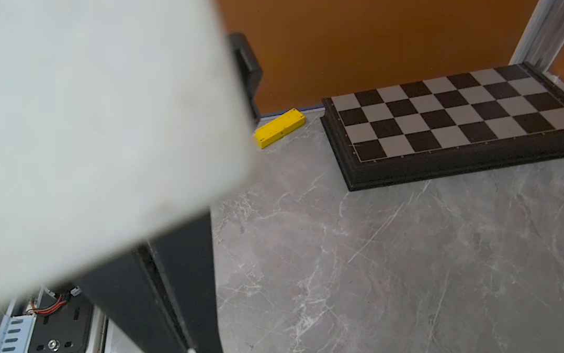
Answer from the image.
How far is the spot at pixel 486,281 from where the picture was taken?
43.9 centimeters

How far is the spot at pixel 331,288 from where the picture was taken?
42.8 centimeters

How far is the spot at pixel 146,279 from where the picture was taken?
8.6 centimeters

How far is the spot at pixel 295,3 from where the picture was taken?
57.6 centimeters

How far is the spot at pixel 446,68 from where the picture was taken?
71.9 centimeters

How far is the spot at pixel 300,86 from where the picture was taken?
67.2 centimeters

